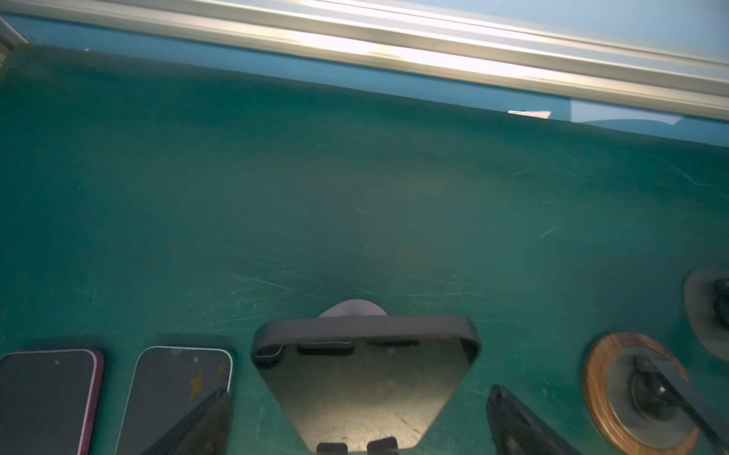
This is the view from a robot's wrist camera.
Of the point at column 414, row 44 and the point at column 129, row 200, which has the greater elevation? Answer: point at column 414, row 44
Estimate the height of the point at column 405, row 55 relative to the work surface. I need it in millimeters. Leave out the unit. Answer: 76
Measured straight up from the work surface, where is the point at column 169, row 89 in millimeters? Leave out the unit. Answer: 0
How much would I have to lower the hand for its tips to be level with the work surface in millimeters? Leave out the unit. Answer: 119
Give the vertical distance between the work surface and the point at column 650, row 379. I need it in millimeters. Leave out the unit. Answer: 18
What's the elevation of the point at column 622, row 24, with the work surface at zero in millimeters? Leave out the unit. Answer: 89
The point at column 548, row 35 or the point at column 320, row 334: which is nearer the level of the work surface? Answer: point at column 548, row 35
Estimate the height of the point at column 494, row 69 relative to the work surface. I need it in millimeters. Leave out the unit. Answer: 76
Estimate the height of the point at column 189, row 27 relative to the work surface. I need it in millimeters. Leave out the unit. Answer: 74
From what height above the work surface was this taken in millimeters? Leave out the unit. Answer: 224
